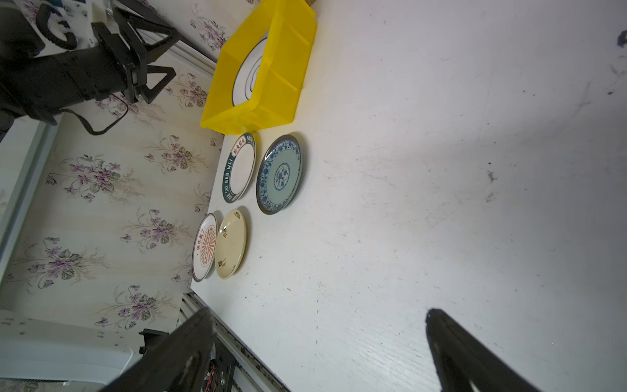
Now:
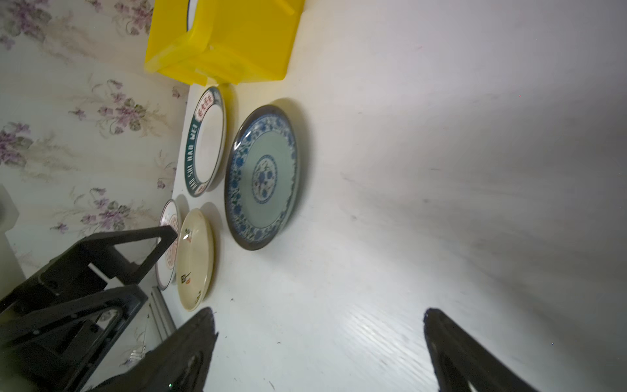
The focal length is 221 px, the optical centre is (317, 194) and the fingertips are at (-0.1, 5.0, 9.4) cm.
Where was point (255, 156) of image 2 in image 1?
[276, 165]
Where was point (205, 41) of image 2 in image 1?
[256, 104]
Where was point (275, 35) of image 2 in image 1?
[288, 100]
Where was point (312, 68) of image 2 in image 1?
[308, 115]
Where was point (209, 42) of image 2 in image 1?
[258, 104]
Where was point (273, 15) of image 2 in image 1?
[287, 91]
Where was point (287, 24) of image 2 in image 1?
[294, 95]
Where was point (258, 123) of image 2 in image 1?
[278, 146]
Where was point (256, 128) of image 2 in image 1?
[276, 149]
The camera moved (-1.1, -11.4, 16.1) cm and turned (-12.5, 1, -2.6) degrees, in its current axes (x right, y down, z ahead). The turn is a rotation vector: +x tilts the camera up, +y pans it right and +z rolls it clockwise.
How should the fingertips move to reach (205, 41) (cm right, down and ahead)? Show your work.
In image 1: (256, 104)
Lens distortion: small
Without the rotation = (256, 104) rotated by (12.5, -1, 2.6) degrees = (250, 37)
Disparity in x = 250 - 205 = 45 px
Pixels from centre = 250 - 317 = -67 px
Depth = (focal length · move right - pixels from centre · move ahead) / disparity = (221 · (-1.1) - (-67) · 16.1) / 45 = (-243.1 - (-1078.7)) / 45 = 835.6 / 45 = 18.6 cm
Right of the camera ≈ -9.5 cm
Down from the camera ≈ -12.1 cm
Offset = (right, down, depth) - fingertips = (-9.5, -12.1, 18.6) - (-0.1, 5.0, 9.4) = (-9.4, -17.1, 9.2) cm
If I closed now, would that point be between the fingertips? no
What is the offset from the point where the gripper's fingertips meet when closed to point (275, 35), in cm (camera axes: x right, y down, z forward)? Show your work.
In image 1: (288, 100)
Lens distortion: small
Without the rotation = (288, 100) rotated by (12.5, -1, 2.6) degrees = (286, 34)
Disparity in x = 286 - 275 = 11 px
Pixels from centre = 286 - 317 = -31 px
Depth = (focal length · move right - pixels from centre · move ahead) / disparity = (221 · (-1.1) - (-31) · 16.1) / 11 = (-243.1 - (-499.1)) / 11 = 256 / 11 = 23.3 cm
Right of the camera ≈ -4.5 cm
Down from the camera ≈ -15.8 cm
Offset = (right, down, depth) - fingertips = (-4.5, -15.8, 23.3) - (-0.1, 5.0, 9.4) = (-4.4, -20.8, 13.9) cm
If I closed now, would that point be between the fingertips? no
